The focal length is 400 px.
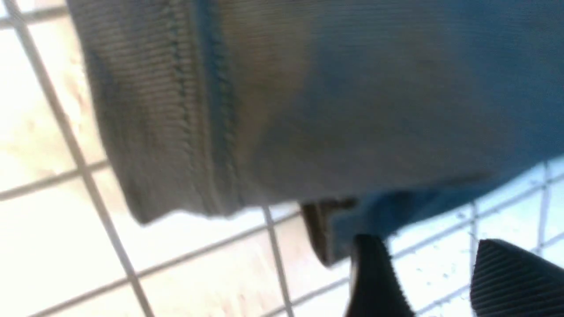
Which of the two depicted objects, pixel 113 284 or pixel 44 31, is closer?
pixel 44 31

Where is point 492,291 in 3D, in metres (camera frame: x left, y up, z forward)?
(-0.055, -0.034, 0.106)

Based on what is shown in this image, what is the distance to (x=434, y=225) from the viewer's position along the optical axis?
178 millimetres

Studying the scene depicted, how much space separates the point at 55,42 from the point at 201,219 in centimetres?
6.5

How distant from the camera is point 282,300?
156 millimetres

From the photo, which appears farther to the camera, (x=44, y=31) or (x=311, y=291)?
(x=311, y=291)

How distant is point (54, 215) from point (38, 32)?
0.049 m

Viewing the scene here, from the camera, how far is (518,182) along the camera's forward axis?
7.58 inches

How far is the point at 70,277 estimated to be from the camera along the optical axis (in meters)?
0.120

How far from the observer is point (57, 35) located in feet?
0.324

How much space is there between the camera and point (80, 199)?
0.373 feet

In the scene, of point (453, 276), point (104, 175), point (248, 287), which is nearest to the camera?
point (104, 175)

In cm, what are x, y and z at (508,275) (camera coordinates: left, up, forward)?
(-5.6, -2.8, 10.0)

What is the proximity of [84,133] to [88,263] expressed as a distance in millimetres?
41

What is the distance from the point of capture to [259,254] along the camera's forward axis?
14.5cm

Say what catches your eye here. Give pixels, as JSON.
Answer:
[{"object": "ribbed shirt hem", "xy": [176, 132]}]

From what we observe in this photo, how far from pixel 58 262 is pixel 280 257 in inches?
2.85

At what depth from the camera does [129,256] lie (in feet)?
0.410
